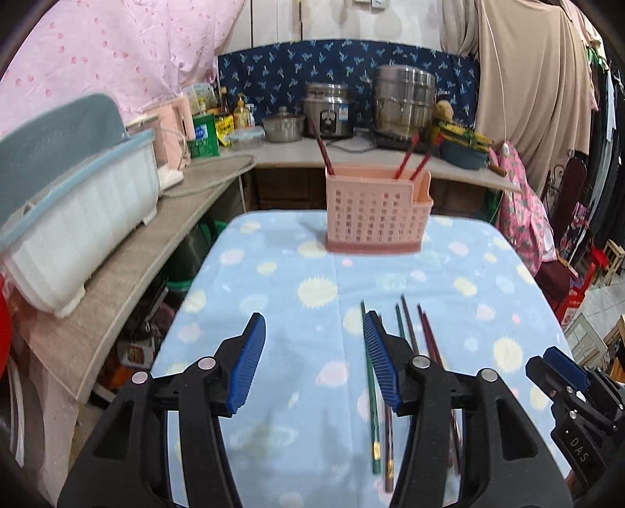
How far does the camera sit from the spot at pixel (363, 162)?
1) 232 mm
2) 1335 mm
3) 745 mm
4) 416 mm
3
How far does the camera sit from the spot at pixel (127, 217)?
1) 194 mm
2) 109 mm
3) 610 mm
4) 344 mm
4
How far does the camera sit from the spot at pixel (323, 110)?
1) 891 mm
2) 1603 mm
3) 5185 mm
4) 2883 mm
1
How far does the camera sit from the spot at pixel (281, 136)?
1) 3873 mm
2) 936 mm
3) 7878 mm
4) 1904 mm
2
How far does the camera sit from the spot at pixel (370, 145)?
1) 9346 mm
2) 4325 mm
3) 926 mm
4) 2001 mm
3
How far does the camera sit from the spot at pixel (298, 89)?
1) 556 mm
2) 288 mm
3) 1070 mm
3
